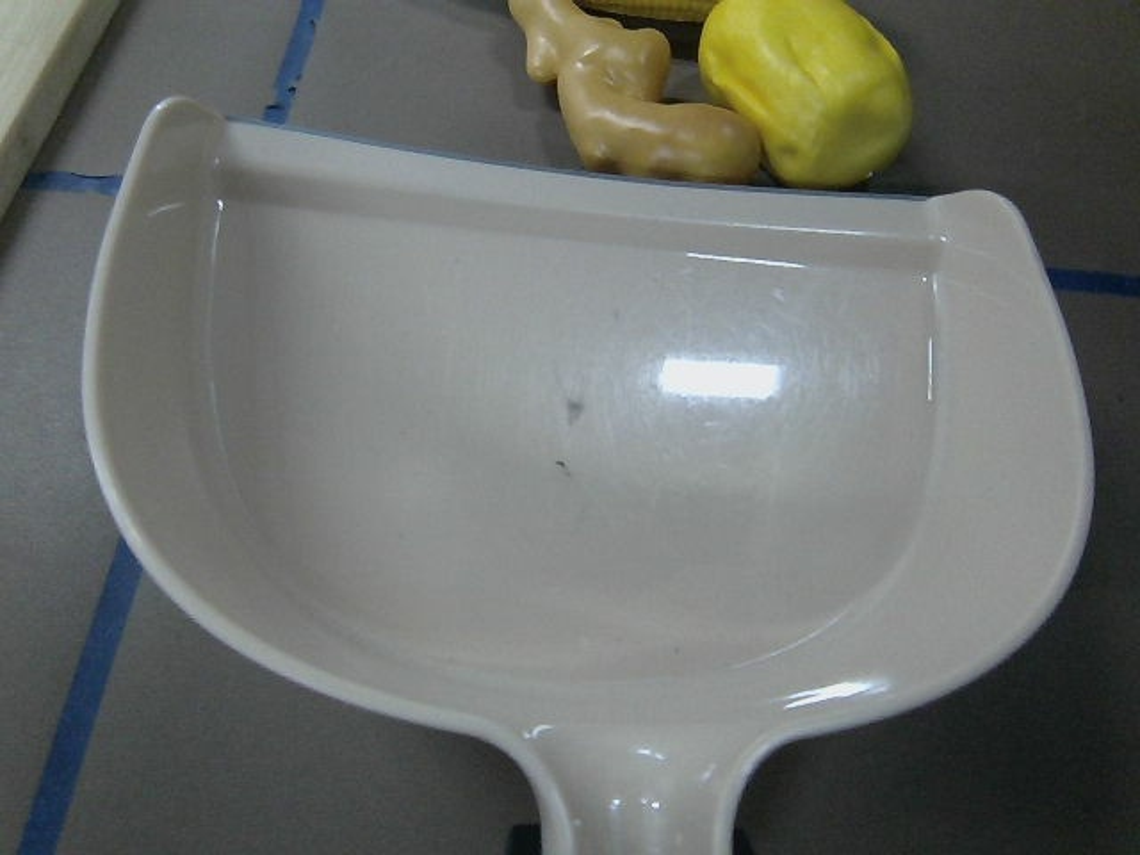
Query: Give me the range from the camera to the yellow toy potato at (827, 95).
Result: approximately 28.9 cm
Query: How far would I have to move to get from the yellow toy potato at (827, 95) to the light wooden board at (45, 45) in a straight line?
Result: approximately 30.1 cm
